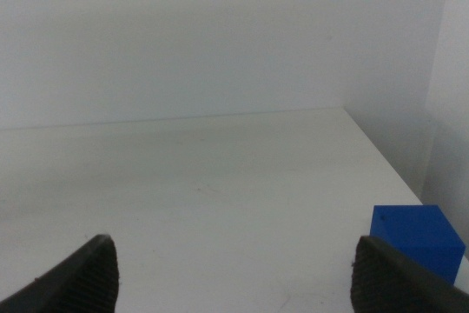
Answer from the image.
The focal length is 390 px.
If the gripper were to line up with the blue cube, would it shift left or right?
right
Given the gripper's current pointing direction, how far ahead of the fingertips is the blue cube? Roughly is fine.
145 mm
